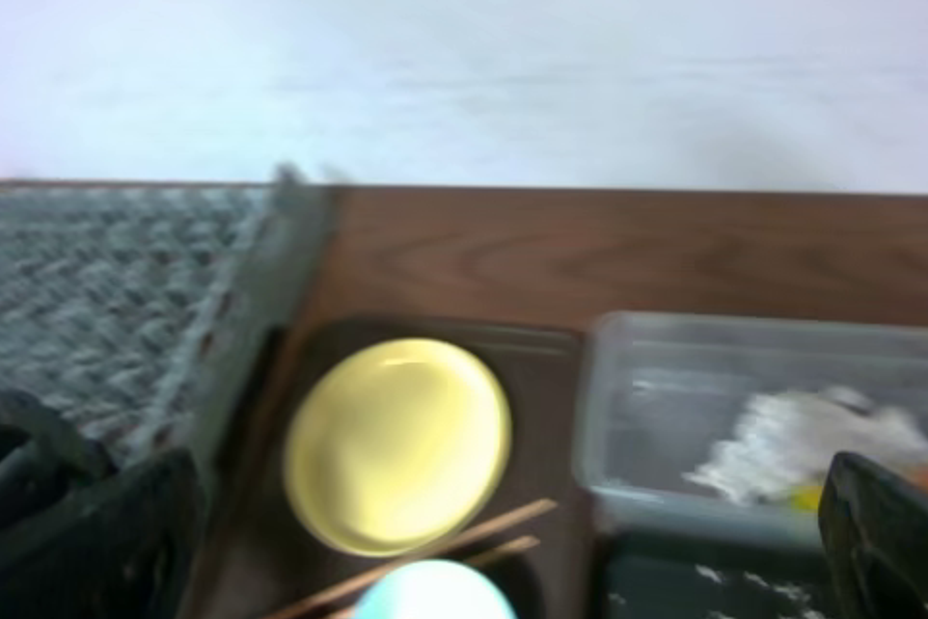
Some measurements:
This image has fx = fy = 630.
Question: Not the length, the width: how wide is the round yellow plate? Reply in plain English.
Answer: The width across the round yellow plate works out to 191 mm.

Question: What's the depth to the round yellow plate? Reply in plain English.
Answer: The camera is separated from the round yellow plate by 546 mm.

